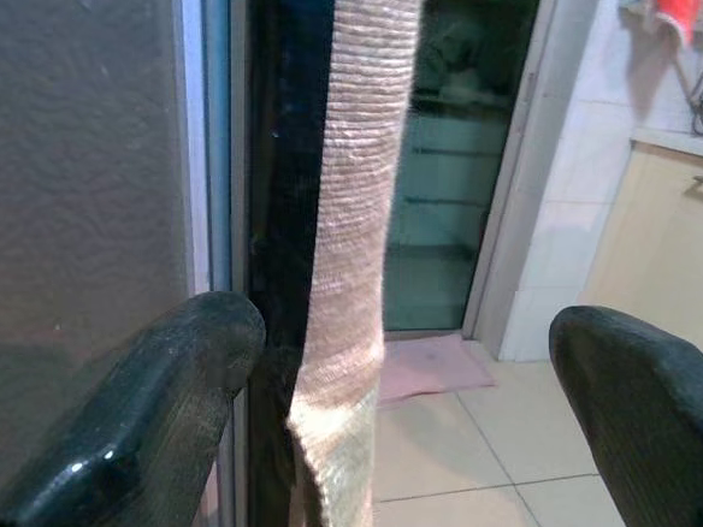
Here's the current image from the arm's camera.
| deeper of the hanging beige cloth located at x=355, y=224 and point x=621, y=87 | point x=621, y=87 |
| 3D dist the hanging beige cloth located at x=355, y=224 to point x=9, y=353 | 79 millimetres |
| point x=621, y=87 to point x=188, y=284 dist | 1249 millimetres |
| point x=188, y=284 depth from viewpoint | 108 millimetres |
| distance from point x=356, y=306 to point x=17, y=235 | 71 millimetres |
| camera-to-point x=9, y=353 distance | 105 millimetres |
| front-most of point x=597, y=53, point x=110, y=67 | point x=110, y=67 |
